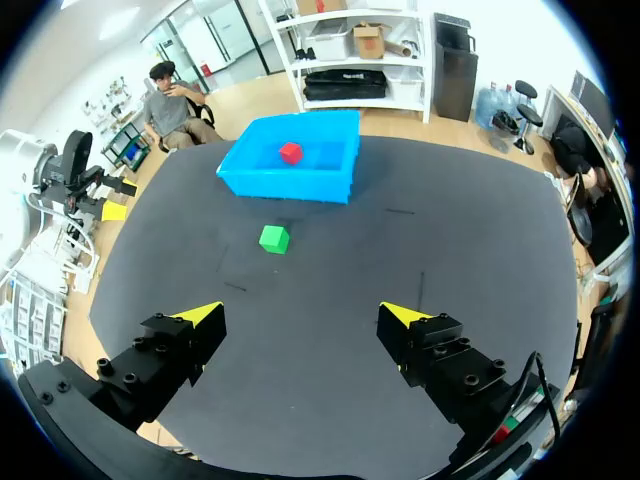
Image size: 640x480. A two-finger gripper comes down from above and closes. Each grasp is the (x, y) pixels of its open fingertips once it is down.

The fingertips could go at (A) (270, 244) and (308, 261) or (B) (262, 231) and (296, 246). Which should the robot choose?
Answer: B

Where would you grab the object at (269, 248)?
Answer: [[277, 260], [286, 226]]

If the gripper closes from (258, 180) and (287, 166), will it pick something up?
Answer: No

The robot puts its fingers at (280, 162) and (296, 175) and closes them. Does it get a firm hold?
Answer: No

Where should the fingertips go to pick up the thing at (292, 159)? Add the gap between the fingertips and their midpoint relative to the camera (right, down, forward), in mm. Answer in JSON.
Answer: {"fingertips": [[278, 163], [307, 151]], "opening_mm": 61, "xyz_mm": [-31, -149, 397]}

